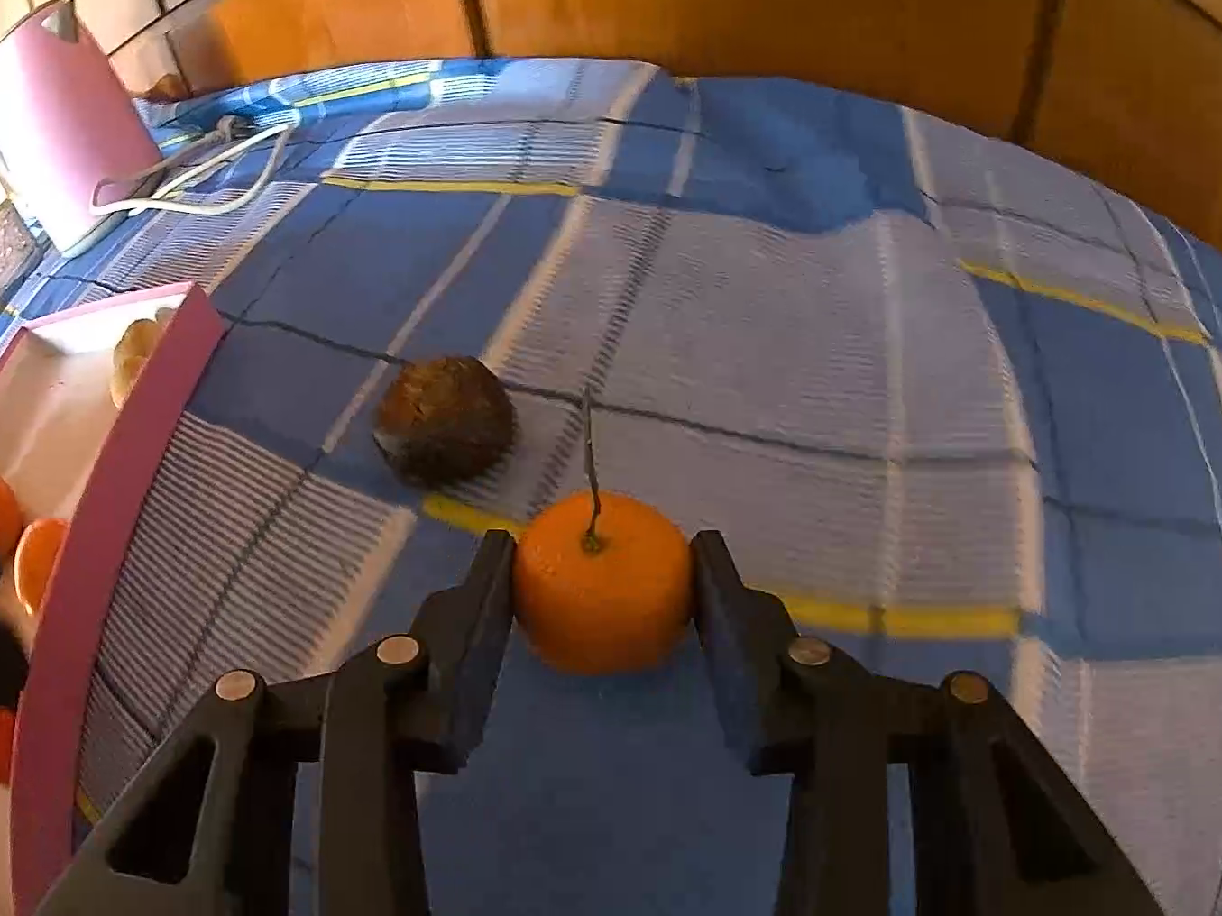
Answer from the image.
Prompt: Check whether the width of the dark brown round fruit is under 75 mm.
Response: Yes.

Prompt: In this image, which is closer: the dark brown round fruit or the orange?
Response: The orange.

